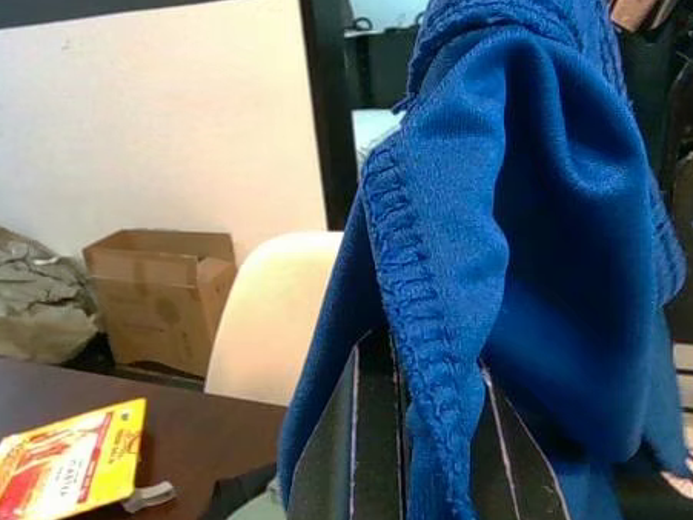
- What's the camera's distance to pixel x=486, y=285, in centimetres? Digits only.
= 7.6
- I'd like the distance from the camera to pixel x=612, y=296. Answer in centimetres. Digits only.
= 10.1
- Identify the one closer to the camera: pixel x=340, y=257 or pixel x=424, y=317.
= pixel x=424, y=317
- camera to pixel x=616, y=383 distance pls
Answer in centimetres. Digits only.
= 10.8
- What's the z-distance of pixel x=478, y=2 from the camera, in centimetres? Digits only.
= 9.5
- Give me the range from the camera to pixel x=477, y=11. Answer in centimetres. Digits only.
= 9.4
